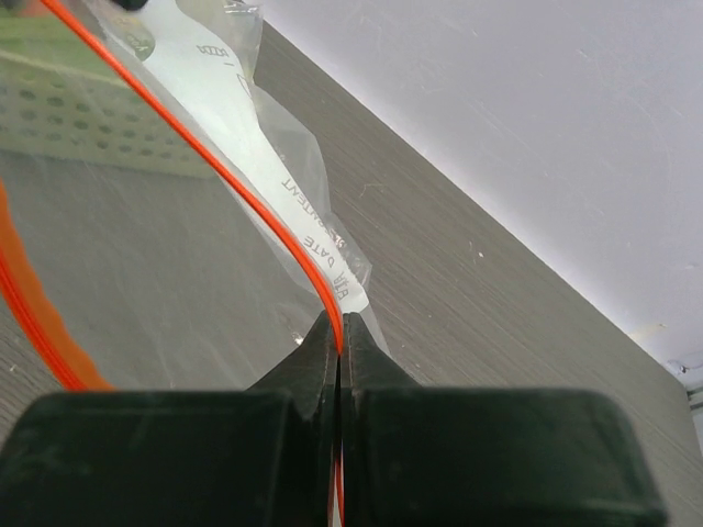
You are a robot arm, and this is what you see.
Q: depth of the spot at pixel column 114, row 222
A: 30.9 cm
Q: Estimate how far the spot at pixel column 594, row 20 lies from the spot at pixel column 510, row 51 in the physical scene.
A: 9.3 cm
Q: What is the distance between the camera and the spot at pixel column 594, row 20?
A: 48.7 cm
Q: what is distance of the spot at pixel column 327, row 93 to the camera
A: 58.1 cm
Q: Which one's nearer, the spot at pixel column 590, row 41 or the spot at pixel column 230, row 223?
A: The spot at pixel column 230, row 223
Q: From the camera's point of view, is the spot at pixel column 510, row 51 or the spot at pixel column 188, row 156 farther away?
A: The spot at pixel column 510, row 51
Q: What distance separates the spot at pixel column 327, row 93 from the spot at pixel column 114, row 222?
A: 36.8 cm
